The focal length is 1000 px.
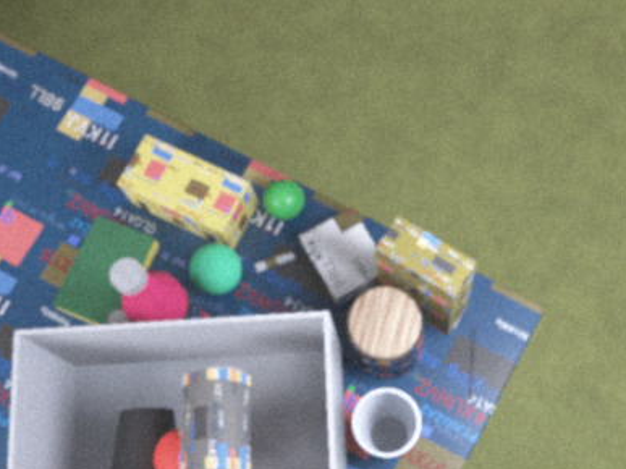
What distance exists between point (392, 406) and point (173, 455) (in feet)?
0.743

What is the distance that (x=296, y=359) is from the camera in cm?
110.2

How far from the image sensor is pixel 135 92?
1968 mm

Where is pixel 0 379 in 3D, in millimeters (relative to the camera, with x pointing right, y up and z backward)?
(-347, -162, -1130)

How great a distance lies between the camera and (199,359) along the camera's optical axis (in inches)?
43.79

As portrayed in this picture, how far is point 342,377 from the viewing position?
43.06 inches

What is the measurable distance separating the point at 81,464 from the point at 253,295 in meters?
0.260

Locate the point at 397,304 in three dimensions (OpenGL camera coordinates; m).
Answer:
(0.083, -0.070, -0.990)

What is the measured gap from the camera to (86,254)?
1139 millimetres

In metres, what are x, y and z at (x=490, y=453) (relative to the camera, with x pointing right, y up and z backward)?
(0.304, -0.375, -1.693)

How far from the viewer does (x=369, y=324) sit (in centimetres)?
98.6

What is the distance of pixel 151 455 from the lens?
1013 millimetres

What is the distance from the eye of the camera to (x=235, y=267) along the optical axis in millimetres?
1100

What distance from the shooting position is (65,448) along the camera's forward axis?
1.072 meters
